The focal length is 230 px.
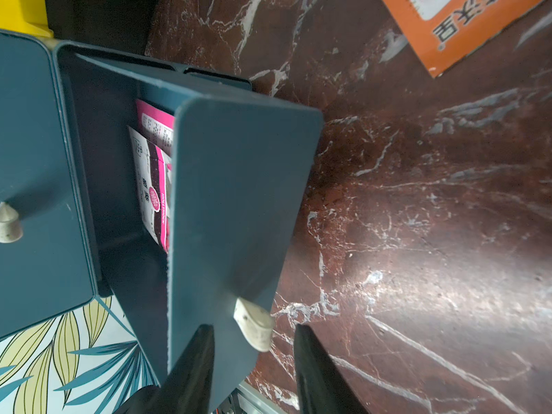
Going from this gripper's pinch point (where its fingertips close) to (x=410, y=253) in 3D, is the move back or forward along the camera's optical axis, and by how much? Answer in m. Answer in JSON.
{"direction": "forward", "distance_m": 0.065}

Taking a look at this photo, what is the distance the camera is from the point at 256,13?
0.674ft

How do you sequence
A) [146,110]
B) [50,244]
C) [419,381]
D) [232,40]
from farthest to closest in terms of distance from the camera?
1. [232,40]
2. [146,110]
3. [419,381]
4. [50,244]

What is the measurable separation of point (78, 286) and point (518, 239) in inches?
11.33

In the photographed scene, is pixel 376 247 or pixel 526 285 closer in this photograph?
pixel 526 285

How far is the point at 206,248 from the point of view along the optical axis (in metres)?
0.09

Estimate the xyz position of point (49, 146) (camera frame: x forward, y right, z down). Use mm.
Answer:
(128, -140, -34)

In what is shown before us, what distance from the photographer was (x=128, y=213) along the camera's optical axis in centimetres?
24.8

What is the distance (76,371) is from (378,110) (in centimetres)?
78.8

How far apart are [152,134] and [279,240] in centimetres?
15.3

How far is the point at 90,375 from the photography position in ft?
1.77

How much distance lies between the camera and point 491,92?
12.2cm

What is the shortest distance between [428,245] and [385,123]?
7.5 cm

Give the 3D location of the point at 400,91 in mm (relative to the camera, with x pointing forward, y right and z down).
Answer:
(146, 73, -64)

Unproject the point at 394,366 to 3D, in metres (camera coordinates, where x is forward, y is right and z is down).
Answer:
(0.182, 0.086, 0.109)

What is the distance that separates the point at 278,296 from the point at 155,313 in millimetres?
124

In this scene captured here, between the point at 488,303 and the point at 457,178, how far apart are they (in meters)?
0.07

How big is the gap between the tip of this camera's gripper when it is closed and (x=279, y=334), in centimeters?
19.4

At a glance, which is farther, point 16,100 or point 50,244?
point 50,244

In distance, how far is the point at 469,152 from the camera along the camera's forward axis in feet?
0.43

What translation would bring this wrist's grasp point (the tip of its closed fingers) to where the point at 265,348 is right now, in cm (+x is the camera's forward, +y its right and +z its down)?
(1.2, 0.4, 1.1)

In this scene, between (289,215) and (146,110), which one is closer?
(289,215)

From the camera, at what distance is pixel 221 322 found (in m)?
0.11

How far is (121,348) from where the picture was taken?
593 mm

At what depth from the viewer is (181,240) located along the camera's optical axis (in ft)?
0.25

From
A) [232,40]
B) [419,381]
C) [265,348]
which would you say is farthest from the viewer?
[232,40]

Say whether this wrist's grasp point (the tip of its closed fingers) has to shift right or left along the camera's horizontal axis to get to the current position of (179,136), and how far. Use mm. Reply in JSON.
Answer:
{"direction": "left", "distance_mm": 17}
